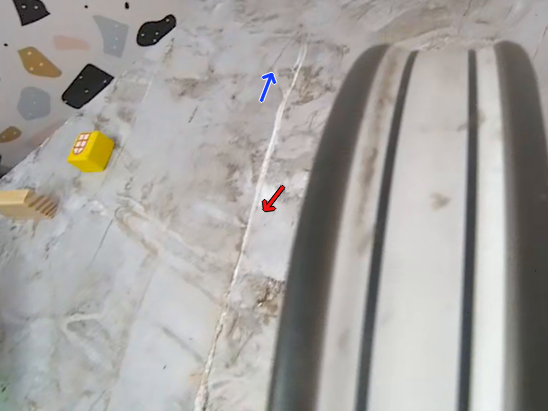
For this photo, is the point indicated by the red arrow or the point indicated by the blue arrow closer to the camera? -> The point indicated by the red arrow.
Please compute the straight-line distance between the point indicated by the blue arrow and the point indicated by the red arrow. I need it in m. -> Around 0.126 m.
